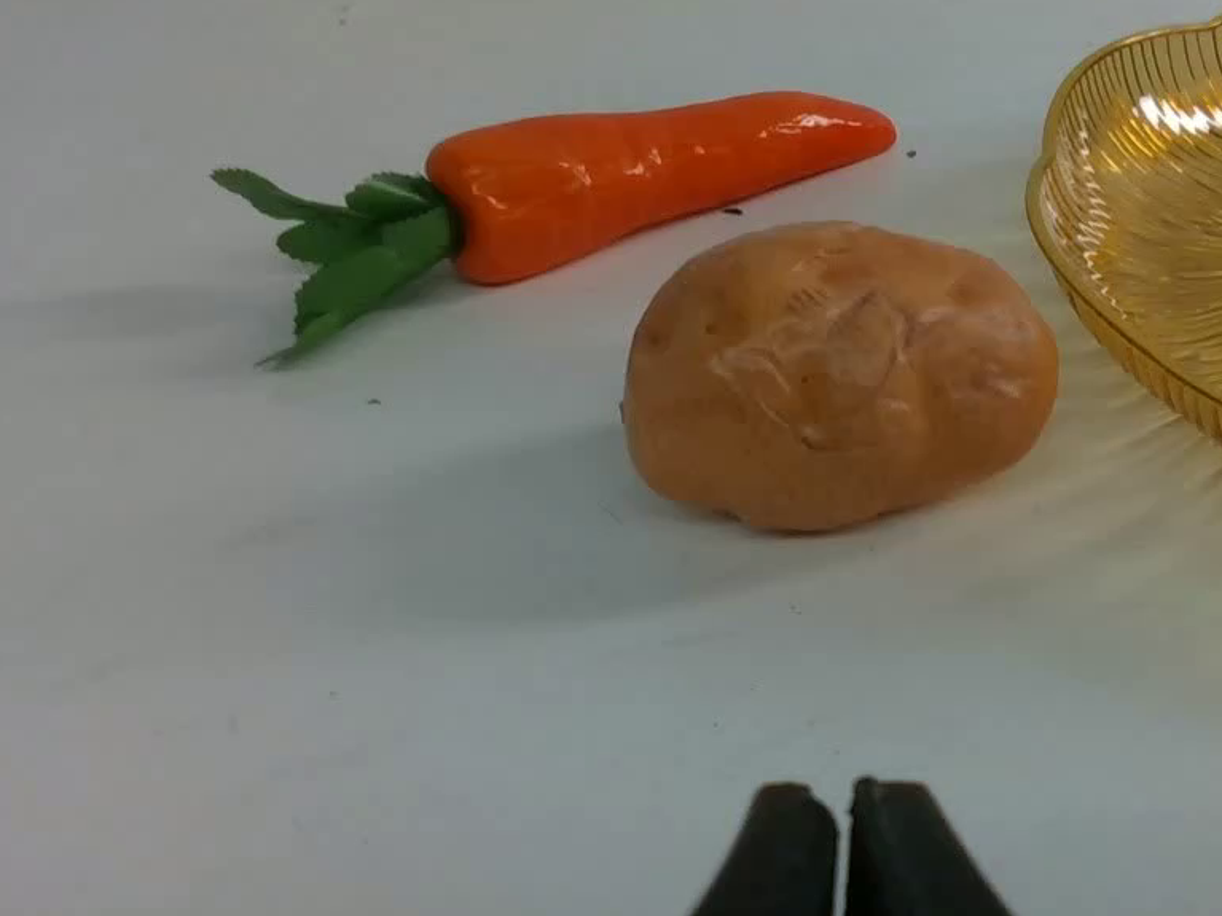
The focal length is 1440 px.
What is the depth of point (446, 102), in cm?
48.7
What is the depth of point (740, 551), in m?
0.320
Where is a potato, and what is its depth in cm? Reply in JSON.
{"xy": [840, 375], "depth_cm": 28.3}
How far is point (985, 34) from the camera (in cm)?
51.1
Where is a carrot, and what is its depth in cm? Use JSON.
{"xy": [649, 171], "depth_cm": 40.5}
